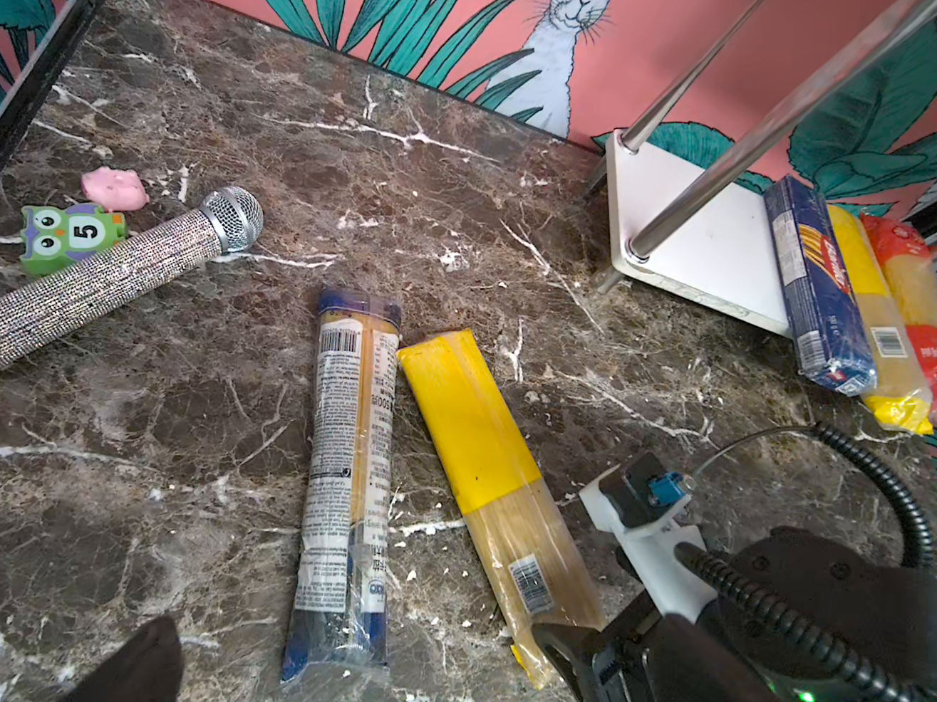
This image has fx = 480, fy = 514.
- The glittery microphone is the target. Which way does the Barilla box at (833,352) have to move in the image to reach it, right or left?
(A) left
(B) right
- (A) left
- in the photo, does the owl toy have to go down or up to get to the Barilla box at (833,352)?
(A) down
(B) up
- (A) down
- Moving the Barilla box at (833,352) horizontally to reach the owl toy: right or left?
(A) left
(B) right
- (A) left
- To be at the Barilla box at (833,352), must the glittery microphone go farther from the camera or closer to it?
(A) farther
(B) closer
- (A) farther
